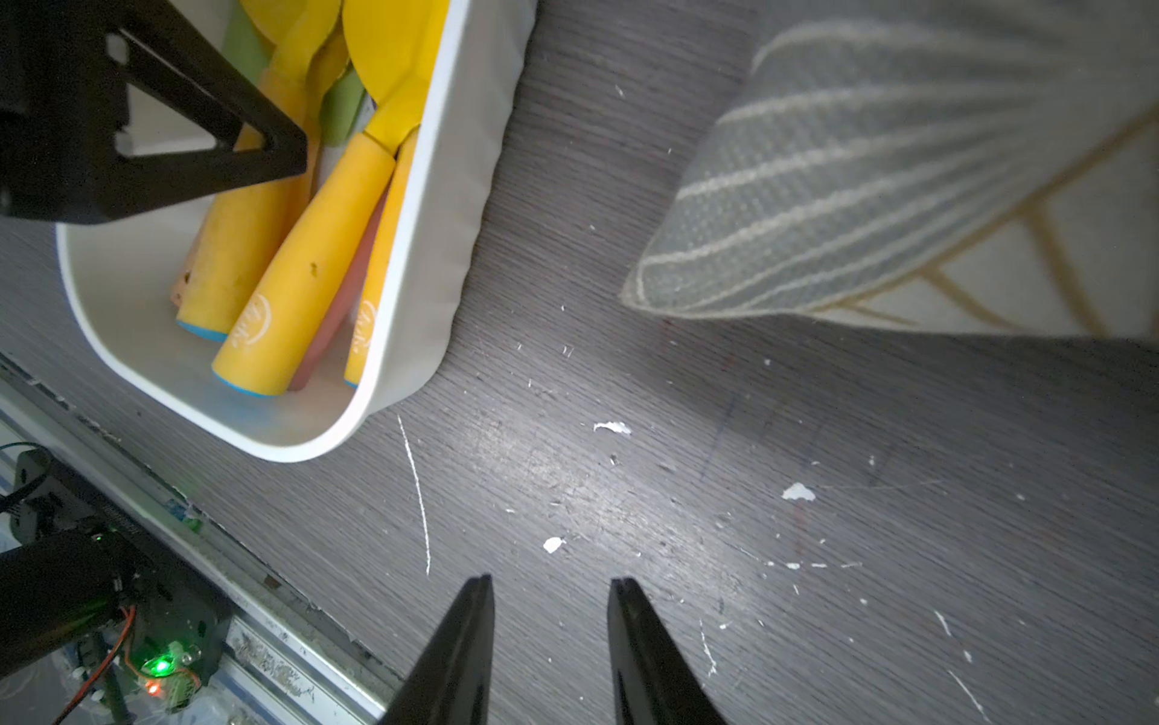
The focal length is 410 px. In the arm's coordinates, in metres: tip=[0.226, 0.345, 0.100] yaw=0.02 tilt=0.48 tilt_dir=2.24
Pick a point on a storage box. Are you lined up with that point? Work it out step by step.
Storage box: at (122, 258)
Spot straight below the gripper: (625, 474)
Error right in the image ~ -0.220 m
Error up in the image ~ 0.086 m
Image right, in the arm's axes = (cos(yaw), sin(yaw)) = (cos(0.02), sin(0.02)) = (1.000, 0.020)
Image up, in the arm's axes = (-sin(yaw), cos(yaw)) = (-0.020, 1.000)
Move = error right * image right + error up * image up = -0.220 * (1.000, 0.020) + 0.086 * (-0.020, 1.000) = (-0.222, 0.082) m
New position = tip + move = (0.226, 0.345) + (-0.222, 0.082) = (0.004, 0.427) m
Length of the move = sqrt((-0.222)**2 + 0.082**2) = 0.237 m
Lined up (within 0.02 m)? 0.237 >= 0.02, so no
